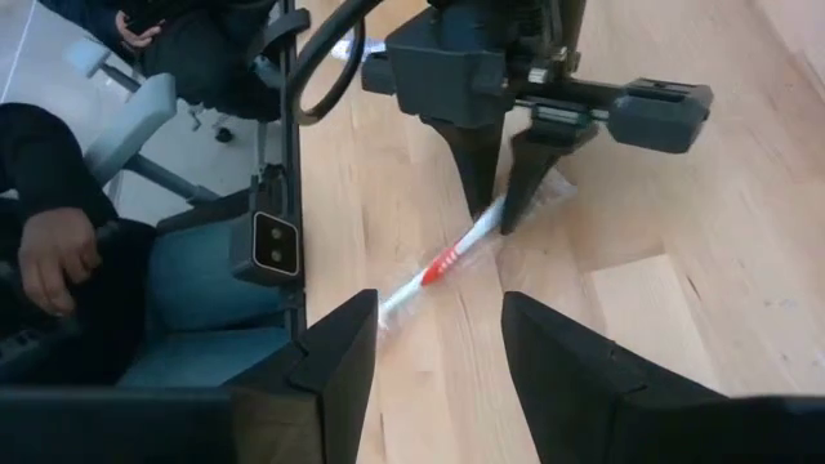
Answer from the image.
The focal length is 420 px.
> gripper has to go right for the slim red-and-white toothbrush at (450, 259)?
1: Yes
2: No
1
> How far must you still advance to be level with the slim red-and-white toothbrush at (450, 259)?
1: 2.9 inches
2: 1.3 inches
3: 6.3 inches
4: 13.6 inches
3
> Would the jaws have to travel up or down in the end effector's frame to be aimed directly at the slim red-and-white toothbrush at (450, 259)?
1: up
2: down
2
